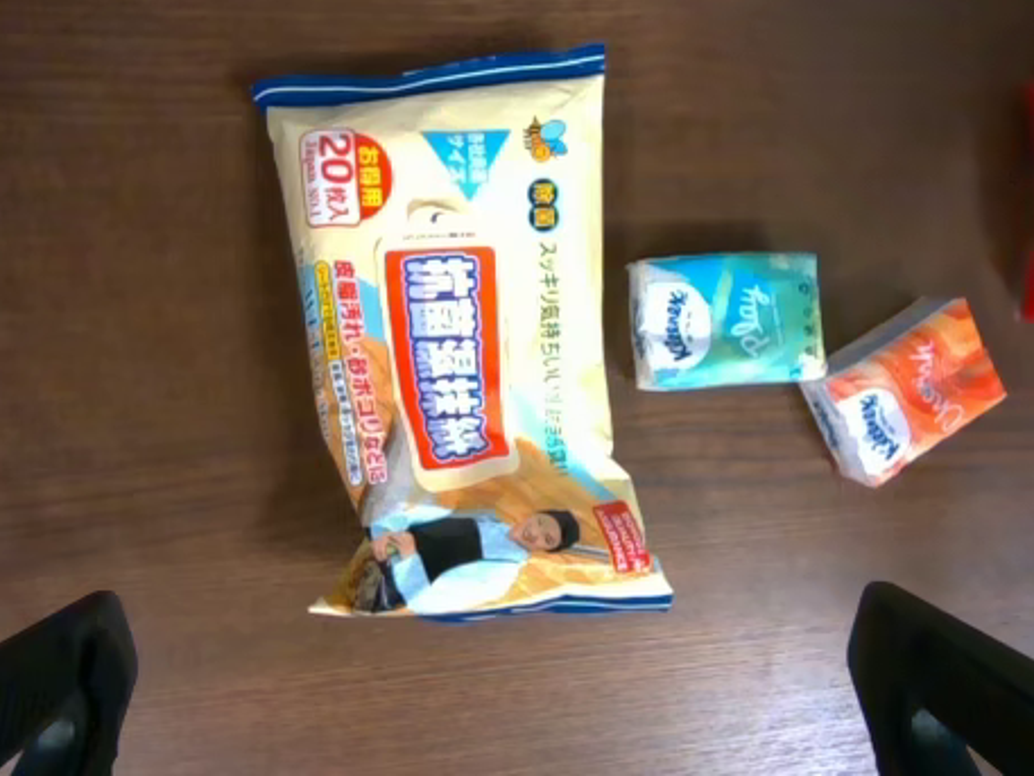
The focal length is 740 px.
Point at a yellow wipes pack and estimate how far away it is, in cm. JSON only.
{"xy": [437, 161], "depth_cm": 27.6}
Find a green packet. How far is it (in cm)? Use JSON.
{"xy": [725, 304], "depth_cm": 29.6}
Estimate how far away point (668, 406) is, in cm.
32.0
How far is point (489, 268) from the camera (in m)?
0.28
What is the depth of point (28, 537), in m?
0.28
